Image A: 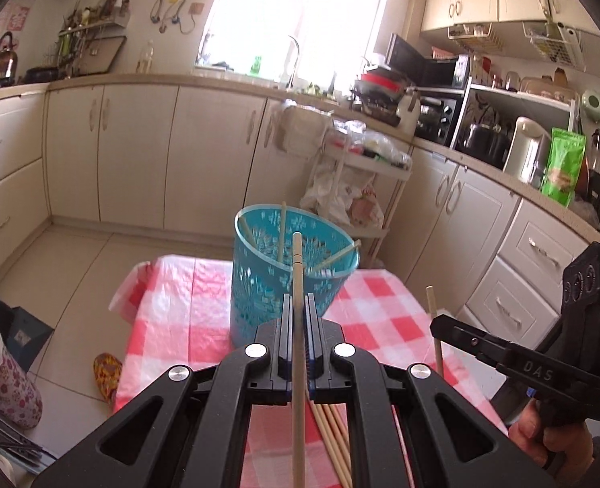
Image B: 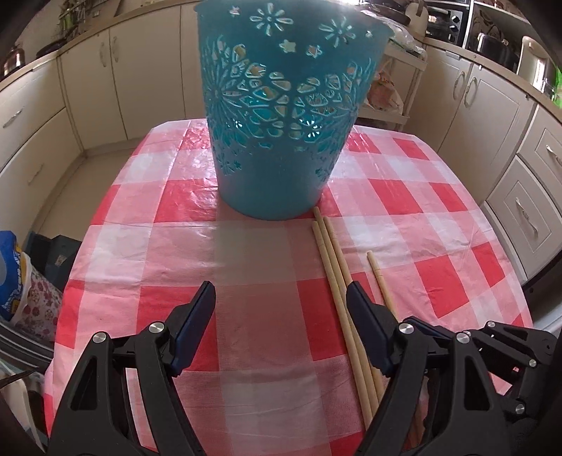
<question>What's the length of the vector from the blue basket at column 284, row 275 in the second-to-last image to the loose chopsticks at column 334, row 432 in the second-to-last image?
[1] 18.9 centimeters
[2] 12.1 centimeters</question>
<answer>[1] 18.9 centimeters</answer>
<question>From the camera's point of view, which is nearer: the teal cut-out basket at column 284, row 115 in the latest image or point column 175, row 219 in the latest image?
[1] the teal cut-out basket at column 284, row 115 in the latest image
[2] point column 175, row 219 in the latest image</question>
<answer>[1] the teal cut-out basket at column 284, row 115 in the latest image</answer>
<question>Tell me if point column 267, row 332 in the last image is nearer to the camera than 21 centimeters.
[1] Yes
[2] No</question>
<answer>[1] Yes</answer>
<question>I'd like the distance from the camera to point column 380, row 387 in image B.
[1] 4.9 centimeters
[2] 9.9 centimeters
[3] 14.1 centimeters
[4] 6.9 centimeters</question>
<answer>[2] 9.9 centimeters</answer>
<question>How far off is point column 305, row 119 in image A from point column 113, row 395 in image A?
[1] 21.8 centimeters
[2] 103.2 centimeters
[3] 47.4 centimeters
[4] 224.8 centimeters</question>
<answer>[2] 103.2 centimeters</answer>
